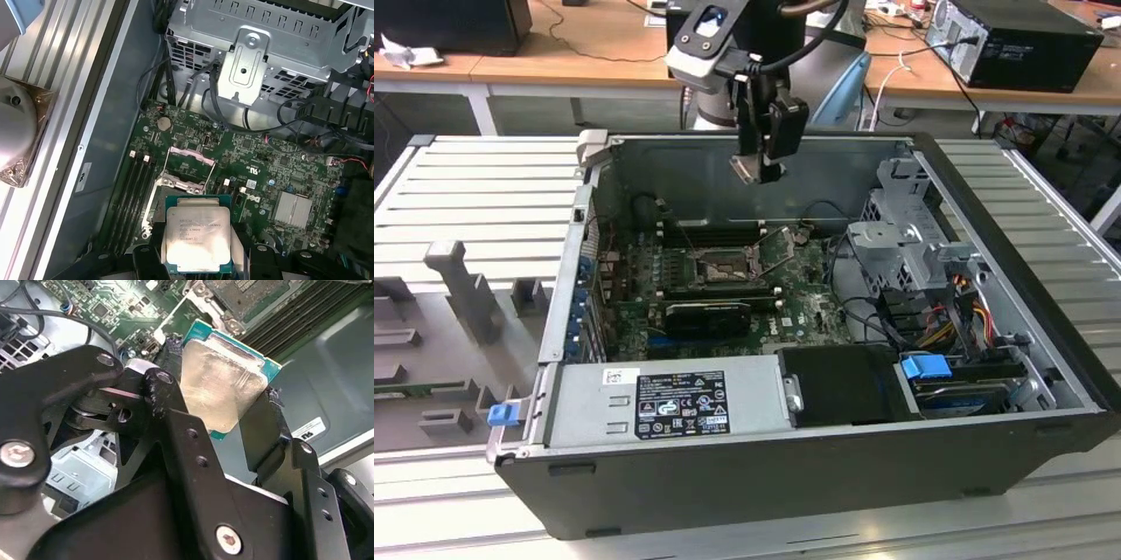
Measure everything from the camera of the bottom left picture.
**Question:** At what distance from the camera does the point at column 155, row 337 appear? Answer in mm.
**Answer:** 326

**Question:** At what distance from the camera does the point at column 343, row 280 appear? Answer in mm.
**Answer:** 276

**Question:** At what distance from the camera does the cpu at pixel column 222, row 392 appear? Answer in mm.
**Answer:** 147

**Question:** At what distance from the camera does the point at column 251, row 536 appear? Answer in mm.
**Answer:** 76

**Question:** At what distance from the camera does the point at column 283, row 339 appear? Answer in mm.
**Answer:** 318

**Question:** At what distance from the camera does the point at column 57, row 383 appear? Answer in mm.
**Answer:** 84

